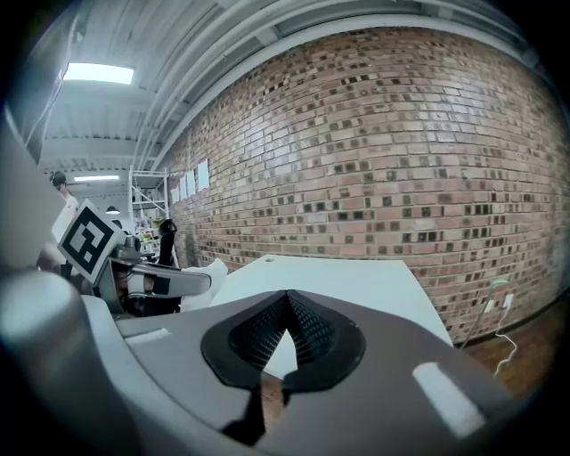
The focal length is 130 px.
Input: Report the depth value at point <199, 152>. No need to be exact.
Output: 1199 mm
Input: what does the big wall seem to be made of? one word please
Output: brick
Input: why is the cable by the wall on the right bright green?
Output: it's white, not bright green
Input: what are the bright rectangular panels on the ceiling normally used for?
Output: lighting the room
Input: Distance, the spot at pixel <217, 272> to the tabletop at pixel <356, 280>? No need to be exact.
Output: 481 mm
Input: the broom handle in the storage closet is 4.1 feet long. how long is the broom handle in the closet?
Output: the broom handle is 4.1 feet long.
